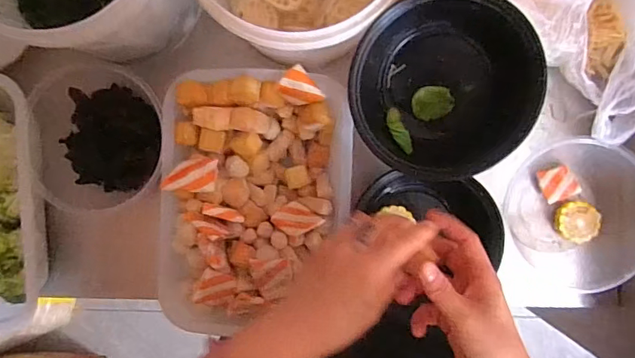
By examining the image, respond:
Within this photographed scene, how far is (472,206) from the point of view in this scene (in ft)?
1.724

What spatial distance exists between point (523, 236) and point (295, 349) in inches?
14.35

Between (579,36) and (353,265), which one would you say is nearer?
(353,265)

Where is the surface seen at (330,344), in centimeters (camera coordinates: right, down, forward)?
(1.1, 13.1, 36.7)

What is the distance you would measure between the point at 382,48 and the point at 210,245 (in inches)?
10.82

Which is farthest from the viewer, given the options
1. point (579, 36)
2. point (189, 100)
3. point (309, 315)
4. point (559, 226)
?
point (559, 226)

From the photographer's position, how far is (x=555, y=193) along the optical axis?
56.4 cm

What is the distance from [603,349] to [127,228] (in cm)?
65.7

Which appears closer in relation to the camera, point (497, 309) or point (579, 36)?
point (497, 309)

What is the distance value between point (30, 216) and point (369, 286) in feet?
1.341

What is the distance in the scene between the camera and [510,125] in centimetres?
42.5

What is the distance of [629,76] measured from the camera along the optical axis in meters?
0.459

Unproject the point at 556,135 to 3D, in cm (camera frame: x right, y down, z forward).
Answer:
(30.3, -5.5, 58.7)

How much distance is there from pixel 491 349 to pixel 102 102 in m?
0.498

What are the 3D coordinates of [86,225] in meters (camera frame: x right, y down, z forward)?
(-0.305, 0.062, 0.612)

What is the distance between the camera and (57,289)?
2.003ft

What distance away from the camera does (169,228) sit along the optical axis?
0.518 metres

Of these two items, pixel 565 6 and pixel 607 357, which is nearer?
pixel 565 6

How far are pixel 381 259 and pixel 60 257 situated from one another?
455 millimetres

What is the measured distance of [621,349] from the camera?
57.4 cm

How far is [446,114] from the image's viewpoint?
0.482 meters

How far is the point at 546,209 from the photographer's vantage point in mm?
580

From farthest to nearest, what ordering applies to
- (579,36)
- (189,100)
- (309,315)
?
1. (189,100)
2. (579,36)
3. (309,315)
